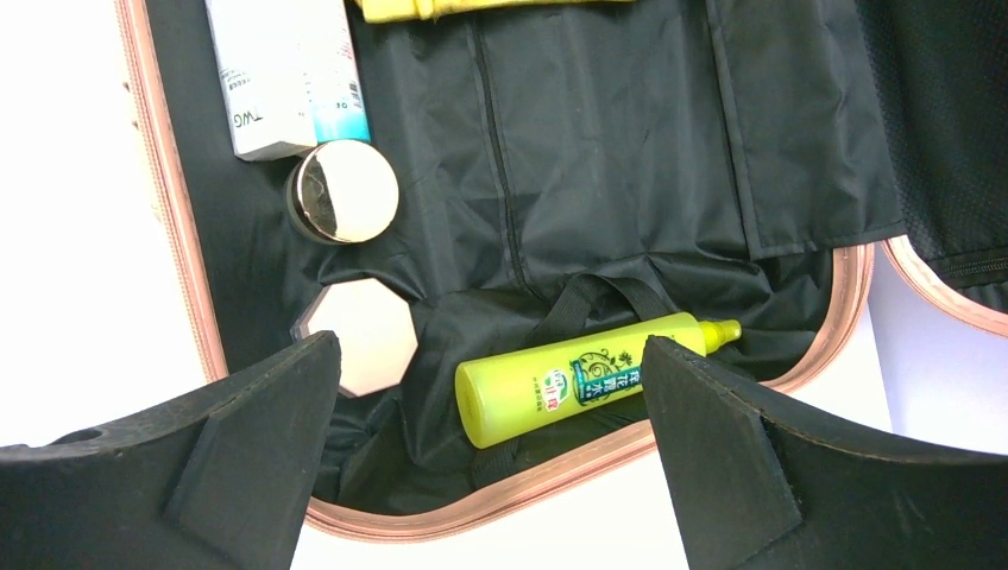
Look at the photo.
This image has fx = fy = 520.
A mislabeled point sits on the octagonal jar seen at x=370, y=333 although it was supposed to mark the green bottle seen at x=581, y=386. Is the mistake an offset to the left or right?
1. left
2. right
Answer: 1
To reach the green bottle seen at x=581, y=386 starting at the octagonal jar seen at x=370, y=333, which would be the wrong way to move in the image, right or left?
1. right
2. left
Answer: 2
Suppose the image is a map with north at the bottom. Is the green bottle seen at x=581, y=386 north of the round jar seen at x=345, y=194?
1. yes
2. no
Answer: 1
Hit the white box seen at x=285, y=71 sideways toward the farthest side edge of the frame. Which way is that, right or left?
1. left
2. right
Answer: 2
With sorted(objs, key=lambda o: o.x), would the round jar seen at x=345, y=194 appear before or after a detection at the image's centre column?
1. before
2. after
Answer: 1
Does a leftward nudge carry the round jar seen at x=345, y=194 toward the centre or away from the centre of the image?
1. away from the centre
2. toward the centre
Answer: 1
